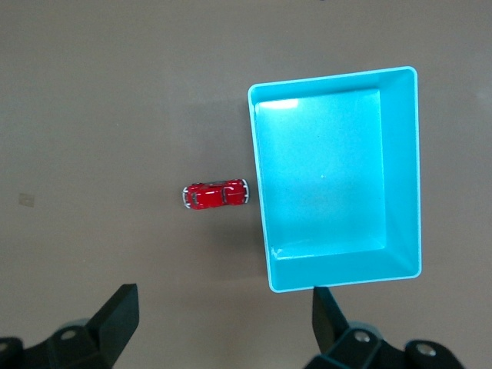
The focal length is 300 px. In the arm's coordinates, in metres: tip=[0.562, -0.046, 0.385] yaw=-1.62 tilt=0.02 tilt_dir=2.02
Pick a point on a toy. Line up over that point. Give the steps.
Toy: pixel (216, 193)
Spot straight below the gripper: (243, 194)
Offset right in the picture ≈ -0.046 m
Offset up in the picture ≈ 0.004 m
Picture right, in the arm's axes = (cos(yaw), sin(yaw)) = (cos(-1.62), sin(-1.62)) = (-0.049, -0.999)
Picture up, in the arm's axes = (-sin(yaw), cos(yaw)) = (0.999, -0.049)
Move = offset right · picture right + offset up · picture up = -0.046 · (-0.049, -0.999) + 0.004 · (0.999, -0.049) = (0.006, 0.046) m
New position = tip + move = (0.562, -0.046) + (0.006, 0.046) = (0.568, 0.000) m
Distance to move = √(0.006² + 0.046²) = 0.046 m
Lined up before moving (within 0.02 m)? 0.046 ≥ 0.02, so no
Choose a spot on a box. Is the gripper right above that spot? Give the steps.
Box: pixel (322, 177)
Spot straight below the gripper: (243, 194)
Offset right in the picture ≈ 0.142 m
Offset up in the picture ≈ 0.026 m
Picture right, in the arm's axes = (cos(yaw), sin(yaw)) = (cos(-1.62), sin(-1.62)) = (-0.049, -0.999)
Picture up, in the arm's axes = (-sin(yaw), cos(yaw)) = (0.999, -0.049)
Move = offset right · picture right + offset up · picture up = 0.142 · (-0.049, -0.999) + 0.026 · (0.999, -0.049) = (0.019, -0.143) m
New position = tip + move = (0.562, -0.046) + (0.019, -0.143) = (0.581, -0.189) m
Distance to move = √(0.019² + (-0.143)²) = 0.144 m
Lined up (within 0.02 m)? 0.144 ≥ 0.02, so no
